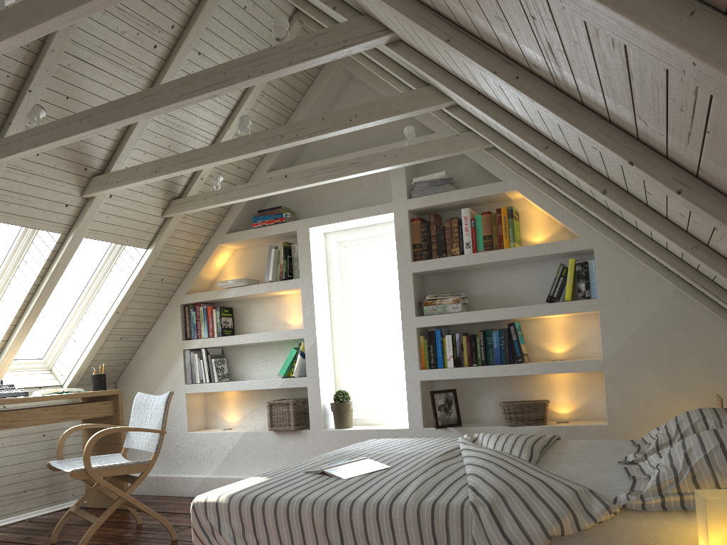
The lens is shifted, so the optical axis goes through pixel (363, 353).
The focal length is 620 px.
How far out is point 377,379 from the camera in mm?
4280

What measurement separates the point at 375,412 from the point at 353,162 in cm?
167

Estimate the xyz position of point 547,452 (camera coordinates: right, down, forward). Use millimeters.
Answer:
(762, 409, 2584)

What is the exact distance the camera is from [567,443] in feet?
9.19

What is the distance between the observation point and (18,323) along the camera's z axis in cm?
371

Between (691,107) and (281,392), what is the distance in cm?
381

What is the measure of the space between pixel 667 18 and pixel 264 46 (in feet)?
11.2

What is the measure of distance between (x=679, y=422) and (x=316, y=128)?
74.9 inches

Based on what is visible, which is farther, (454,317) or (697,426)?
(454,317)

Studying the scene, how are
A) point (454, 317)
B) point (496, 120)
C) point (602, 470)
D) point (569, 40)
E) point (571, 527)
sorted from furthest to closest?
point (454, 317)
point (602, 470)
point (496, 120)
point (571, 527)
point (569, 40)

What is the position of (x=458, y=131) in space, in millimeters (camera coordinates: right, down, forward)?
(476, -1114, 3133)

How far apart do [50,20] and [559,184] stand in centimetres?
174

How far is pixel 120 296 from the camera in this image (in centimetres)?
416

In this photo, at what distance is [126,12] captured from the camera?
286cm

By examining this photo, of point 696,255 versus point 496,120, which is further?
point 496,120

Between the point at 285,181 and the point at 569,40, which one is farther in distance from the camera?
the point at 285,181

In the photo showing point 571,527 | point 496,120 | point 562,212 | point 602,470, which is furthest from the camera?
point 562,212

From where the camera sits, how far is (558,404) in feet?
11.8

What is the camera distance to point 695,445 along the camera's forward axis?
172 centimetres

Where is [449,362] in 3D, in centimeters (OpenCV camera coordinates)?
(51, 5, 371)

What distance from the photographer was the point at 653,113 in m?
0.94

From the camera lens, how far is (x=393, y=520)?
181 cm

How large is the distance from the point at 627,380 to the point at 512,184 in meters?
1.24
